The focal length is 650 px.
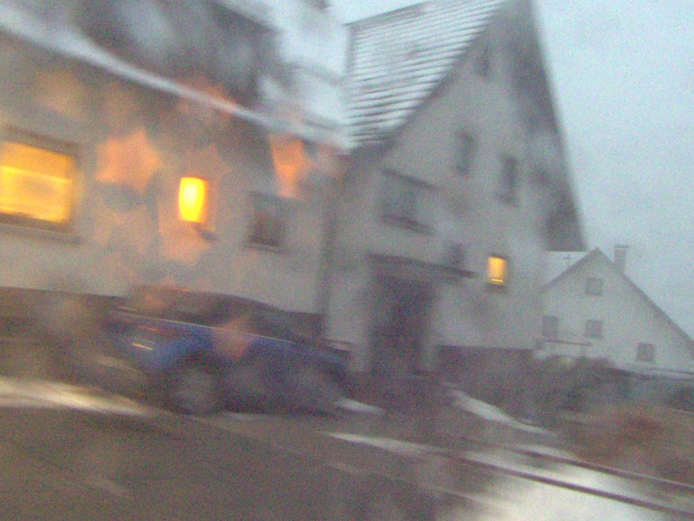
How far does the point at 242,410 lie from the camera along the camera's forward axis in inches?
371

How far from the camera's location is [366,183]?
44.7ft

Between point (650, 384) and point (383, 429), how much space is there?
4850mm

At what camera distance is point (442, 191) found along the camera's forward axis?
15416mm

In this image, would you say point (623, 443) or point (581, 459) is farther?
point (581, 459)

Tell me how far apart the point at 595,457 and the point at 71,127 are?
8.42m

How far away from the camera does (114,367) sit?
8281mm

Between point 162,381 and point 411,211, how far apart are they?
7959mm

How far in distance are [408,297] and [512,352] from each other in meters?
6.21

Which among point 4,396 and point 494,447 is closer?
point 4,396

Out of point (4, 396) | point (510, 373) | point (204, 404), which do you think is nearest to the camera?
point (4, 396)

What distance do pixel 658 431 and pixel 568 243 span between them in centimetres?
1585

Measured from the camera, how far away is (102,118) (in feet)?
34.0

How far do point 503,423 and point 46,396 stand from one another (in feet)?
28.2

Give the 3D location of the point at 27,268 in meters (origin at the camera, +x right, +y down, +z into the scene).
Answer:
(-4.53, 0.13, 9.57)

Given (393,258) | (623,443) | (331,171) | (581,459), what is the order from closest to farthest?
(623,443)
(581,459)
(393,258)
(331,171)

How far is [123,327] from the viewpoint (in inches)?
329

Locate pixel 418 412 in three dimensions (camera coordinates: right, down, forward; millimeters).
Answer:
(1427, 2901, 12611)

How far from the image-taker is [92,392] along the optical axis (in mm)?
9027

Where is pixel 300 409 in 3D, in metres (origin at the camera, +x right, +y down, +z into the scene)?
(-0.76, 2.40, 10.73)

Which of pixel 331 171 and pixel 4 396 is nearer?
pixel 4 396

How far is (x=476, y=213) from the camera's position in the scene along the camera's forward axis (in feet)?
56.2

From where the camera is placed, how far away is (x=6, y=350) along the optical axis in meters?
9.37
